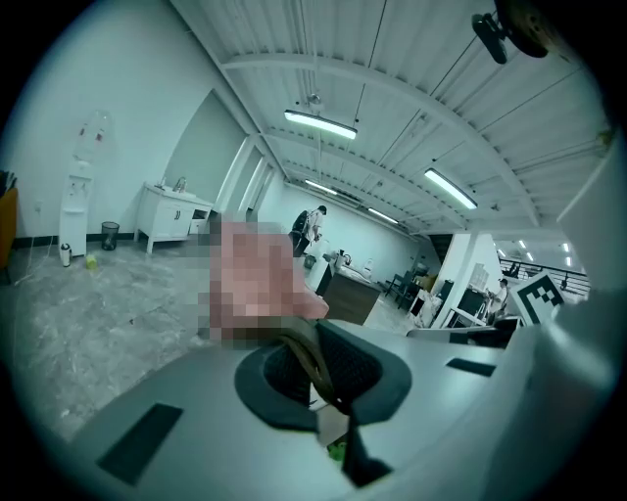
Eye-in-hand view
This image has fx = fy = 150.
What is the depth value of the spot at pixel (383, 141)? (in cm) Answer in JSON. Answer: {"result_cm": 199.2}
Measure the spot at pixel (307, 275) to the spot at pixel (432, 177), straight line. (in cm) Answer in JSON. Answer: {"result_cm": 316.5}
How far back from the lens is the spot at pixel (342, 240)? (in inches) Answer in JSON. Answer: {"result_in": 193.7}
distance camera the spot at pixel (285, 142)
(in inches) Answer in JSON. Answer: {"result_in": 127.6}
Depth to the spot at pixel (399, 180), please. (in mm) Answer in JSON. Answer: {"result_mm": 2713}
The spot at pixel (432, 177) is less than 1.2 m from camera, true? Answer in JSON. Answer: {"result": false}
